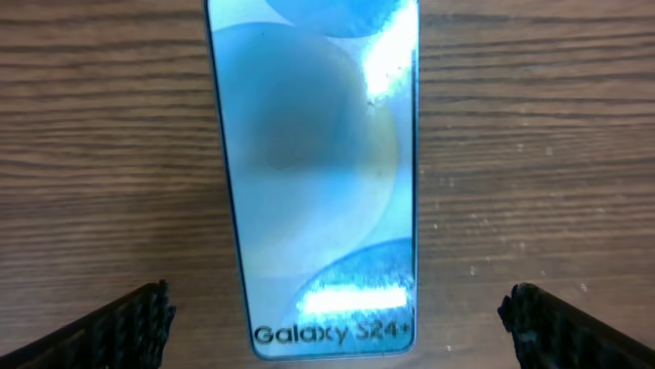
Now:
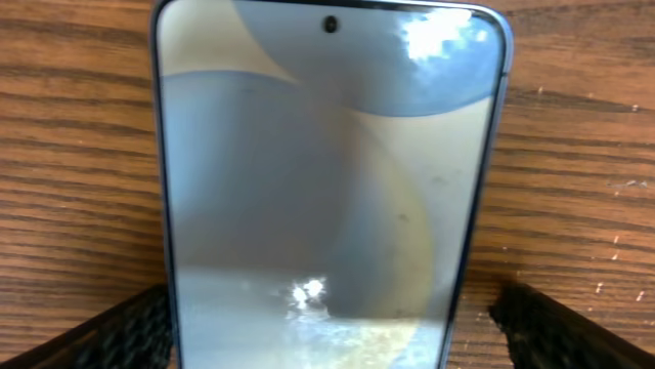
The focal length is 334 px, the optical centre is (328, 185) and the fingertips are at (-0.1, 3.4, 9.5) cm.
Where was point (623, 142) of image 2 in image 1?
[510, 40]
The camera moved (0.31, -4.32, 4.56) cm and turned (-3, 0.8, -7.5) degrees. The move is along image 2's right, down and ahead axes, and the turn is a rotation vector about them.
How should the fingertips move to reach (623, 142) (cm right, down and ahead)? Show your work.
Same point in image 1: (510, 40)
Lens distortion: small
With the camera's turn undone = (510, 40) rotated by (3, -0.8, 7.5) degrees = (527, 45)
Disparity in y = 45 - 142 = -97 px
Pixels from centre = 45 - 185 = -140 px
Depth = (focal length · move down - pixels from centre · move ahead) / disparity = (334 · (-4.32) - (-140) · 4.56) / (-97) = (-1442.88 - (-638.4)) / (-97) = -804.48 / (-97) = 8.3 cm
Right of the camera = (x - centre x) · depth / focal length = (623 - 328) · 8.3 / 334 = 7.3 cm
Down from the camera = (y - centre y) · depth / focal length = (142 - 185) · 8.3 / 334 = -1.1 cm
Offset = (right, down, depth) - fingertips = (7.3, -1.1, 8.3) - (-0.1, 3.4, 9.5) = (7.4, -4.5, -1.2) cm
Between the fingers? no
